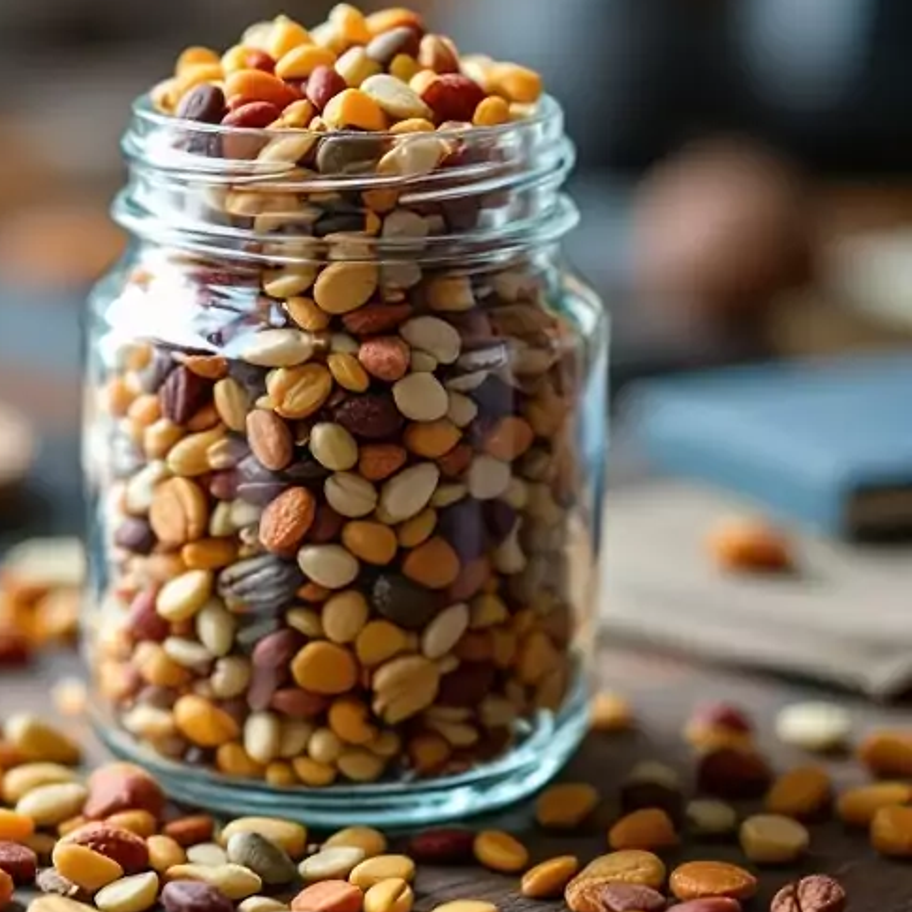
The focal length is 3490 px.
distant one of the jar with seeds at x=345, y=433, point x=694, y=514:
point x=694, y=514
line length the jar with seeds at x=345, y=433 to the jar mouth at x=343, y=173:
35 mm
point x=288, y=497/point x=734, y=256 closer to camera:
point x=288, y=497
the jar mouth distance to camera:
472 mm
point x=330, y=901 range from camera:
457 mm
